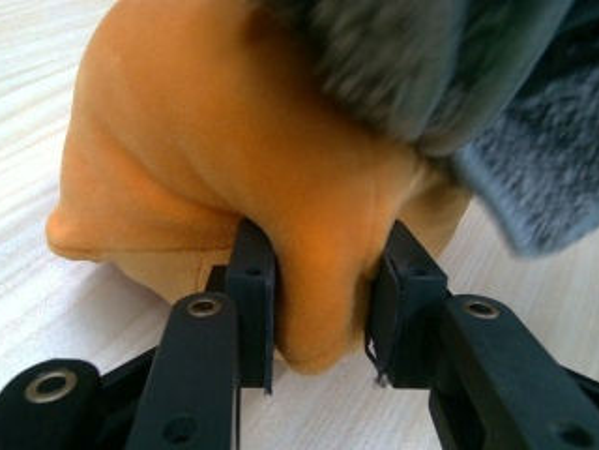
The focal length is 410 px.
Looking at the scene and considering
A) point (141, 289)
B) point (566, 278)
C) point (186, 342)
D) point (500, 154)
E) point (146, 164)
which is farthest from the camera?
point (566, 278)

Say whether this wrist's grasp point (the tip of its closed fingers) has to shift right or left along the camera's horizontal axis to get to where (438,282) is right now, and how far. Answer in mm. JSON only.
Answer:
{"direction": "right", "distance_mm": 21}

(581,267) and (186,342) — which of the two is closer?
(186,342)

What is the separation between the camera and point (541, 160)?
0.275 ft

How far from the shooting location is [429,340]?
0.080 metres

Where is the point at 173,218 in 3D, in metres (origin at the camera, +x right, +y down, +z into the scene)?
(-0.031, -0.002, 0.098)

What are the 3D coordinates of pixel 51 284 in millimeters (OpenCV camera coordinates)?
(-90, 21, 143)

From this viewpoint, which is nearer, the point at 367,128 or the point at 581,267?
the point at 367,128

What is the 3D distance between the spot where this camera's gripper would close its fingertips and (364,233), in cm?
3.2

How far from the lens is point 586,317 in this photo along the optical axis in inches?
7.95

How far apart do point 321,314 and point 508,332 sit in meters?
0.035

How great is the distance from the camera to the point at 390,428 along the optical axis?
14.5 centimetres

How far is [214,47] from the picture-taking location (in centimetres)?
9.0

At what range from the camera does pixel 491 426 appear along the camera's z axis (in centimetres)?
5.4

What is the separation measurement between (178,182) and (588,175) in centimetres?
9.4

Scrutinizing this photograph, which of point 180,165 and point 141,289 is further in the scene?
point 141,289

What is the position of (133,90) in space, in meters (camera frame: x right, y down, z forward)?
(-0.042, -0.034, 0.100)

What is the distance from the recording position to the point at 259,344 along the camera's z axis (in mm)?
79

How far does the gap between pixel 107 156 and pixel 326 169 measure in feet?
0.215

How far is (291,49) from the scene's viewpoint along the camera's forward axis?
0.243 feet

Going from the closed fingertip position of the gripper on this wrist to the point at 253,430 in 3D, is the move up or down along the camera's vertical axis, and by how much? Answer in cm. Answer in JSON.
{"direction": "down", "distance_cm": 6.0}

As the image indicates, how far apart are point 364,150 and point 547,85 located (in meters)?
0.038

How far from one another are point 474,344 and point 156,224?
77 millimetres

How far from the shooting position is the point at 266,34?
0.074m

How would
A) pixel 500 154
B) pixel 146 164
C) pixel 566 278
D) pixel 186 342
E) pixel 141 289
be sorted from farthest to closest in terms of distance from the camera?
pixel 566 278 > pixel 141 289 > pixel 146 164 > pixel 500 154 > pixel 186 342

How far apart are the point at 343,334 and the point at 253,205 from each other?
0.116 feet

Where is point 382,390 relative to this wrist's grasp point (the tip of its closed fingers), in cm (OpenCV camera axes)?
(2.6, 5.4, 3.9)
